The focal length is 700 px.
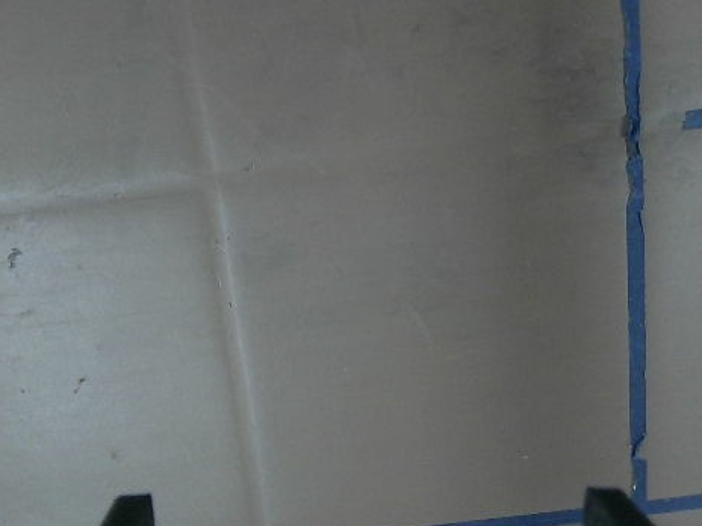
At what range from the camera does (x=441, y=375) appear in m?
0.433

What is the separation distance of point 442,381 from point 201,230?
171 mm

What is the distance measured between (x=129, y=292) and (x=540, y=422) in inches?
10.36

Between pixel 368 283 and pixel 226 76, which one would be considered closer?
pixel 226 76

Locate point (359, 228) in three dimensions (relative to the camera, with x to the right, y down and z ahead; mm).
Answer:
(5, -20, 408)

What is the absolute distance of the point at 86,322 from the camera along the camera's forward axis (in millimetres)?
413

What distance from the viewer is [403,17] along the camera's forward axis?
381 mm

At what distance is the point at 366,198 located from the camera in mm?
404

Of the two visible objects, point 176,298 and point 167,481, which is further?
point 167,481

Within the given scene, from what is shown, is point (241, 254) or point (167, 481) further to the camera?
point (167, 481)

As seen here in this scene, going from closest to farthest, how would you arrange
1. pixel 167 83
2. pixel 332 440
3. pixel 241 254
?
pixel 167 83 < pixel 241 254 < pixel 332 440

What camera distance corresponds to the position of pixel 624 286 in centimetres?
42.5

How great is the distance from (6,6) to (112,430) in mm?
253

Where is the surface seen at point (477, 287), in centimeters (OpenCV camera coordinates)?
(7.4, 1.5, 42.1)

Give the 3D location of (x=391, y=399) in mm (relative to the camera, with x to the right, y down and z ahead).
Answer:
(24, 84, 435)

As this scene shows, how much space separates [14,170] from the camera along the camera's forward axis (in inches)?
15.31

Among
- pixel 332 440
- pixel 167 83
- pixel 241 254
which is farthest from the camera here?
pixel 332 440

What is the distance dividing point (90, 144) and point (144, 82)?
47 millimetres

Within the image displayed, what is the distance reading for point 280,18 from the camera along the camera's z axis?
37.8 cm

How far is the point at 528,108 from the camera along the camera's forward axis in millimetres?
397

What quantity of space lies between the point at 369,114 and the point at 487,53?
72 mm

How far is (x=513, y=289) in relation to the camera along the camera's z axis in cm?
42.2

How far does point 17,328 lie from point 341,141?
0.729ft
